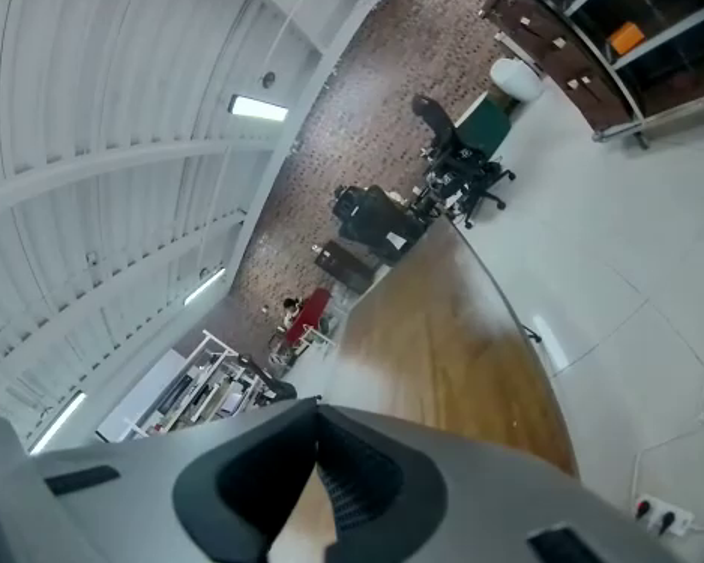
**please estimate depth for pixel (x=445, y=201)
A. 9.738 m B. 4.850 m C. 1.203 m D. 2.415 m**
D. 2.415 m

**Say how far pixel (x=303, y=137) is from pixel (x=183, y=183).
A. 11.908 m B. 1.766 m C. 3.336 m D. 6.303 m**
B. 1.766 m

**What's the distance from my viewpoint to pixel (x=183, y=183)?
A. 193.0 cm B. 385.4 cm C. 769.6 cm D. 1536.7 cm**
A. 193.0 cm

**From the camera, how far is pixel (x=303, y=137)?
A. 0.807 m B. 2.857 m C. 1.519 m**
B. 2.857 m

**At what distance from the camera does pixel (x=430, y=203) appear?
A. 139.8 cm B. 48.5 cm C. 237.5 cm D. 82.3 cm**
C. 237.5 cm

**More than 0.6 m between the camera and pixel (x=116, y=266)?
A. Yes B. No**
A. Yes

